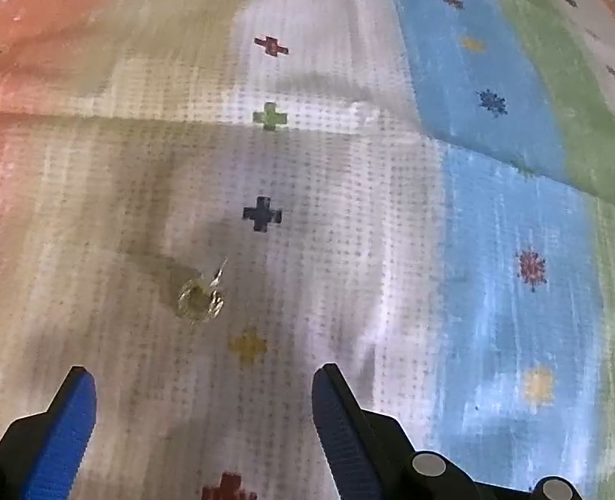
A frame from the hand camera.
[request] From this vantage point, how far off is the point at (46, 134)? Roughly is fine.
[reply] Roughly 19 centimetres.
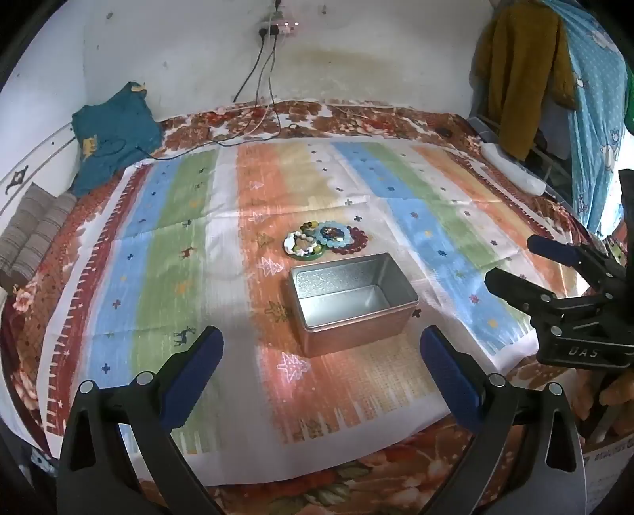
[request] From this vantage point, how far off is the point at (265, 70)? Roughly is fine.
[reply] Roughly 81 centimetres.
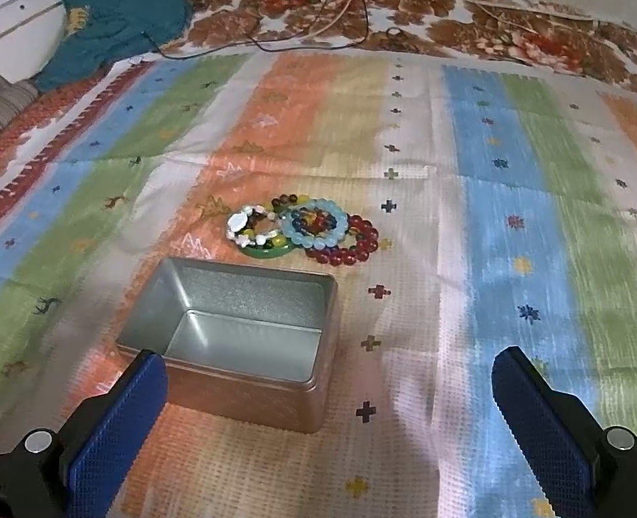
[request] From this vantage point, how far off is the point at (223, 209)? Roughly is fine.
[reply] Roughly 44 centimetres.
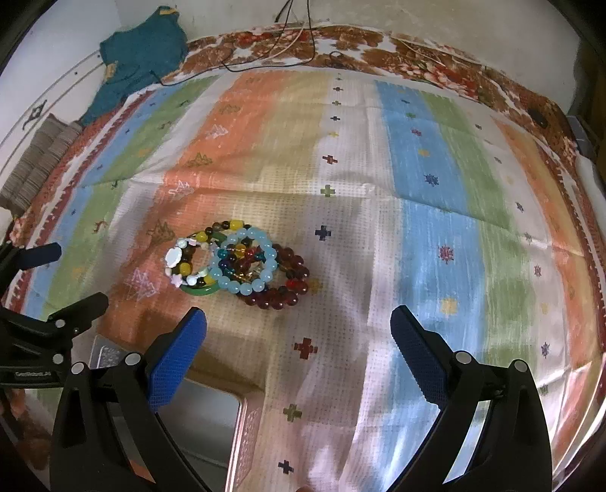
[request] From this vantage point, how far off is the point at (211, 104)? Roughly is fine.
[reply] Roughly 38 centimetres.
